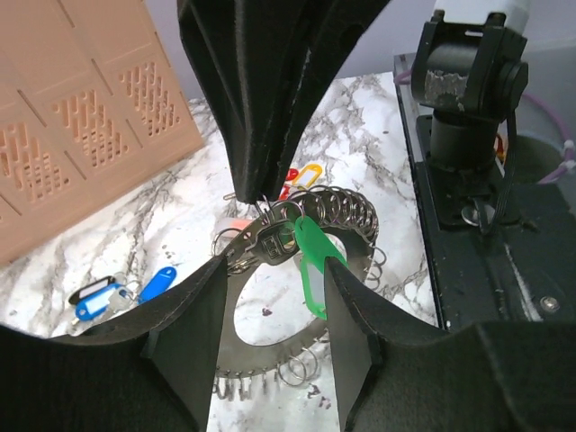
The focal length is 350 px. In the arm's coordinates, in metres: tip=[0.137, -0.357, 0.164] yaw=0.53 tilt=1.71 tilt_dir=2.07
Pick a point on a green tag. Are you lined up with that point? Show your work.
Green tag: at (315, 245)
Going straight down, the gripper lands at: (326, 401)
Offset right in the image ≈ 0.016 m (measured in the arm's xy plane; from this camera angle, the point appears left of the landing spot)
Offset up in the image ≈ 0.023 m
Image right, in the arm's axes = (cos(yaw), sin(yaw)) = (cos(0.53), sin(0.53)) = (0.863, 0.506)
Image up, in the arm's axes = (-sin(yaw), cos(yaw)) = (-0.506, 0.863)
Move = offset right * image right + offset up * image up = 0.016 * (0.863, 0.506) + 0.023 * (-0.506, 0.863) = (0.002, 0.028) m
Target = tip + move = (0.137, -0.357) + (0.002, 0.028) = (0.139, -0.329) m
Length of the move = sqrt(0.002^2 + 0.028^2) = 0.028 m
Lined up (within 0.02 m)? 0.028 >= 0.02, so no
